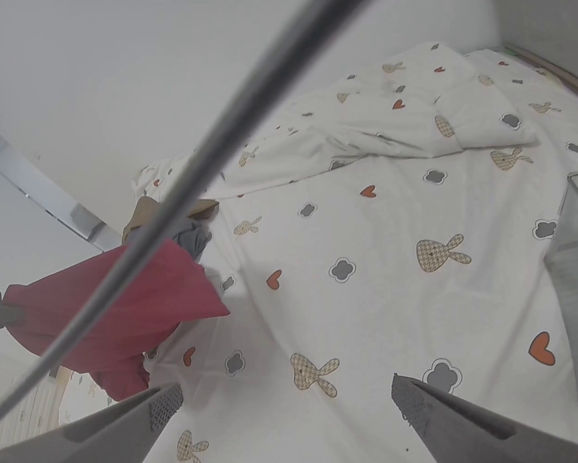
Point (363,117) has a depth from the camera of 57.8 cm.
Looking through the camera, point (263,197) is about 69.5 cm away.
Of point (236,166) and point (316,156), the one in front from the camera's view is point (316,156).
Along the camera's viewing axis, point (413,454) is 17.7 cm out.
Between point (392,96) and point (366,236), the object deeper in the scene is point (392,96).
